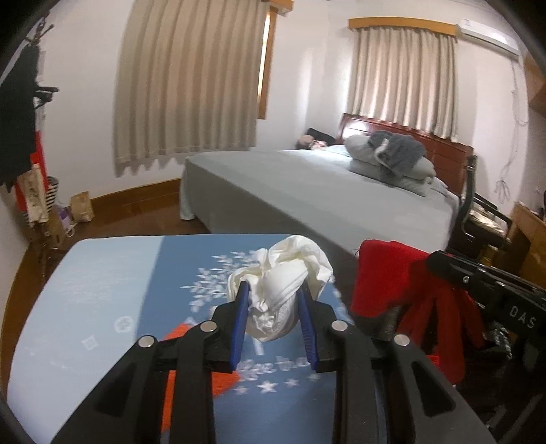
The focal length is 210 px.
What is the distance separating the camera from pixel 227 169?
3.708 ft

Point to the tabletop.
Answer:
(102, 290)

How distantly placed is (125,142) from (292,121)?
2.026 metres

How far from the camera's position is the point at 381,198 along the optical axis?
0.964 metres

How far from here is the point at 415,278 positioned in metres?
0.149

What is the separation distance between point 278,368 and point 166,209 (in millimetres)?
1803

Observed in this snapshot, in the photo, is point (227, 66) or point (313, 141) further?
point (313, 141)

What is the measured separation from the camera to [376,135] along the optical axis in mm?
1261

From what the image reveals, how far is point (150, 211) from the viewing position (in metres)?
1.637

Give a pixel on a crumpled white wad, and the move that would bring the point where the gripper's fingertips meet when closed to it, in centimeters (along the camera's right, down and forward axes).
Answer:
(283, 283), offset (0.6, -0.9, -2.6)

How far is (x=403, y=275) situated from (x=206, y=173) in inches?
49.02

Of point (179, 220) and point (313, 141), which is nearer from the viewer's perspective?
point (179, 220)

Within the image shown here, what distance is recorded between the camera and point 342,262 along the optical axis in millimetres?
593

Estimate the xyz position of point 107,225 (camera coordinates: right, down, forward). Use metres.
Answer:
(-1.373, -0.056, 1.343)

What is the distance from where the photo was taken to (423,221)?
75.6 centimetres

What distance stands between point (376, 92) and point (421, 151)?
1284mm

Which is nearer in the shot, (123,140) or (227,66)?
(123,140)

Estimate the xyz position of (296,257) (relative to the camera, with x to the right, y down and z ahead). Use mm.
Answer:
(14, 14, 118)

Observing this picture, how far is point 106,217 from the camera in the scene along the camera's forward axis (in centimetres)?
145.1
